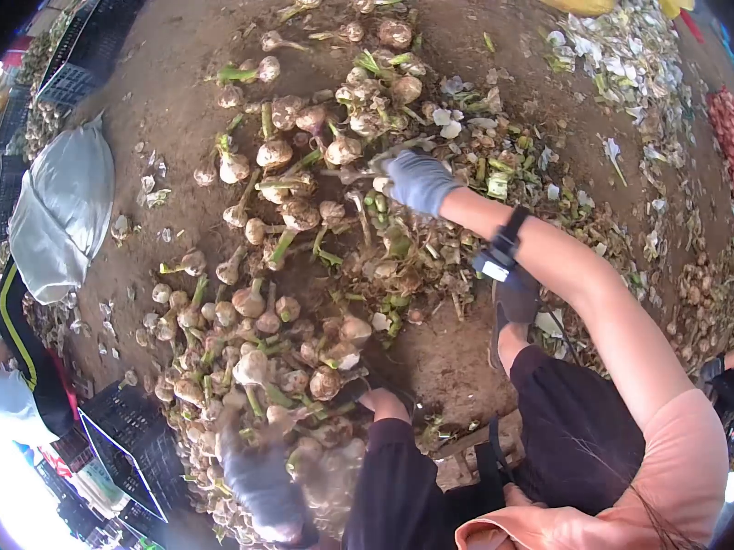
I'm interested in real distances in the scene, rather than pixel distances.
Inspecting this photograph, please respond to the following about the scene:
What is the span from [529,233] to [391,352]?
0.358m

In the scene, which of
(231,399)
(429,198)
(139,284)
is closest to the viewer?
(429,198)

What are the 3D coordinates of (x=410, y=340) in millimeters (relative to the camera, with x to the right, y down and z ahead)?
(85, 130, 542)

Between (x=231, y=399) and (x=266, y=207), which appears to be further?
(x=266, y=207)

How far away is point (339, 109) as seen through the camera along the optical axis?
464mm

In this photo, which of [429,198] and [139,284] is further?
[139,284]

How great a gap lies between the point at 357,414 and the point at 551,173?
26.14 inches

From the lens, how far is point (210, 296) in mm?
565

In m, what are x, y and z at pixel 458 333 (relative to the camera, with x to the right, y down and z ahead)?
(0.185, 0.118, 0.544)

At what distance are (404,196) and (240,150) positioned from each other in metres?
0.375

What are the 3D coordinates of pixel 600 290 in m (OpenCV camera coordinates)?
(0.226, 0.014, 0.204)

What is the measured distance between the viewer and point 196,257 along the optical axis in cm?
53.1

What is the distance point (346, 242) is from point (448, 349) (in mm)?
295

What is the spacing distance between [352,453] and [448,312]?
337 millimetres

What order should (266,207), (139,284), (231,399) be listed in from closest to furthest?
(231,399) < (266,207) < (139,284)

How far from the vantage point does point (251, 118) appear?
1.617 ft

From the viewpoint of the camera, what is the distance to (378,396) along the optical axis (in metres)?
0.493

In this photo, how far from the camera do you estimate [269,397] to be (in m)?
0.458

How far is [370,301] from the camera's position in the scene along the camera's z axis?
0.530 metres

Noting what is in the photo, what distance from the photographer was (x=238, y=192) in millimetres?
523

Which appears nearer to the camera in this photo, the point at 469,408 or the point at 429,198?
the point at 429,198

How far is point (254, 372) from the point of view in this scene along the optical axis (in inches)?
16.32

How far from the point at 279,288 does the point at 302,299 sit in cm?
5.2
